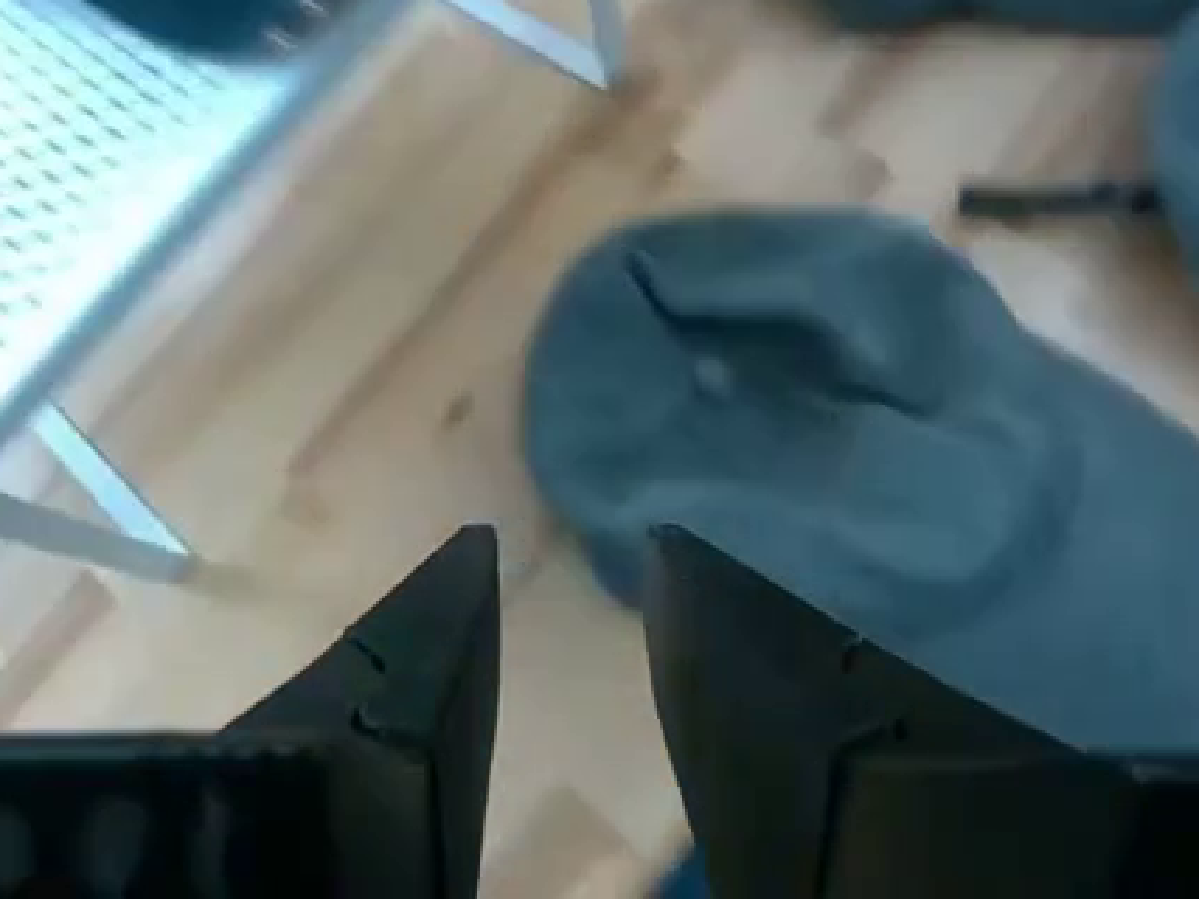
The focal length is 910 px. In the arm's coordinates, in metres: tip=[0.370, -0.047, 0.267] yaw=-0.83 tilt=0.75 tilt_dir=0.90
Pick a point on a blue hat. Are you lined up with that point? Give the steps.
Blue hat: pixel (801, 397)
Going straight down, the gripper lands at: (613, 707)
Offset right in the image ~ 0.078 m
Offset up in the image ~ 0.112 m
Image right, in the arm's axes = (cos(yaw), sin(yaw)) = (cos(-0.83), sin(-0.83)) = (0.675, -0.738)
Image up, in the arm's axes = (-sin(yaw), cos(yaw)) = (0.738, 0.675)
Move = offset right * image right + offset up * image up = 0.078 * (0.675, -0.738) + 0.112 * (0.738, 0.675) = (0.135, 0.018) m
New position = tip + move = (0.370, -0.047) + (0.135, 0.018) = (0.505, -0.029) m
Length of the move = sqrt(0.135**2 + 0.018**2) = 0.136 m
Lined up (within 0.02 m)? 0.136 >= 0.02, so no
